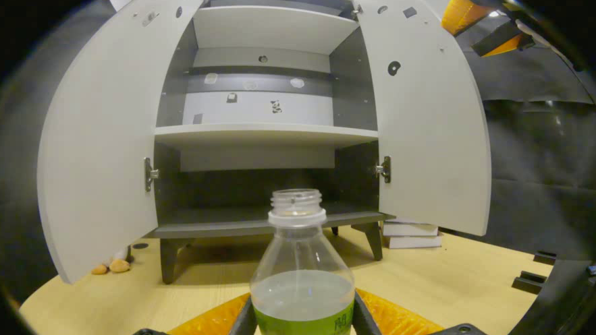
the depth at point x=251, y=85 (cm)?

68.3 cm

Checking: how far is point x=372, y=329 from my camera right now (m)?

0.074 m

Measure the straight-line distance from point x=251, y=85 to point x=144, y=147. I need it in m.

0.485 m

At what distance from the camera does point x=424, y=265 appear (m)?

0.415 m

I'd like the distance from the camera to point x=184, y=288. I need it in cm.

33.7 cm

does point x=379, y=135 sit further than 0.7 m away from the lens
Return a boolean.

false

